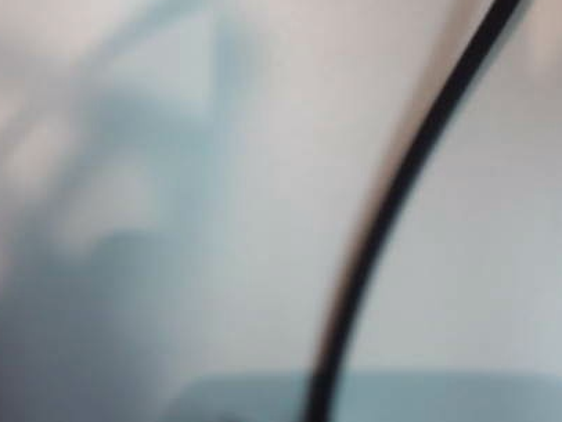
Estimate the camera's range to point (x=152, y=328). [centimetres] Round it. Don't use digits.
Eleven centimetres.
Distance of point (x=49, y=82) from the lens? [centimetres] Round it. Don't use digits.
Eleven centimetres.
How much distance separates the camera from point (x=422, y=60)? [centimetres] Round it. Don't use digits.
Ten centimetres.
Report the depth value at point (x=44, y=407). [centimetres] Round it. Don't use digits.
Eleven centimetres.
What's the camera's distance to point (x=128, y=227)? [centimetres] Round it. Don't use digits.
Eleven centimetres.
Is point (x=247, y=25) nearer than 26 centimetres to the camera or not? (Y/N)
Y.
